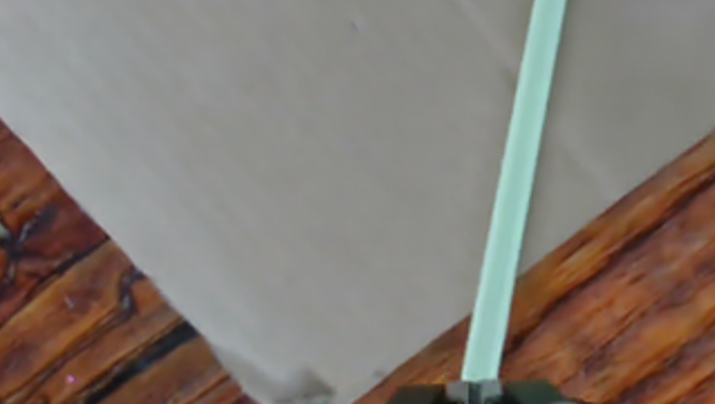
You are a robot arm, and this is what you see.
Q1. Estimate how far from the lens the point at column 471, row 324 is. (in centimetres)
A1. That's 35 centimetres.

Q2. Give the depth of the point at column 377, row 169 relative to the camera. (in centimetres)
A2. I'd say 34 centimetres.

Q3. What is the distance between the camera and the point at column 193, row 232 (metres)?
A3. 0.35 metres, roughly.

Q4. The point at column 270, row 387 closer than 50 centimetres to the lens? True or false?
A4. True

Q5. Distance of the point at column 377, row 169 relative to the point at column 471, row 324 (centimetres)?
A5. The distance is about 6 centimetres.

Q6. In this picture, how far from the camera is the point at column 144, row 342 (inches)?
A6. It's roughly 15 inches from the lens.

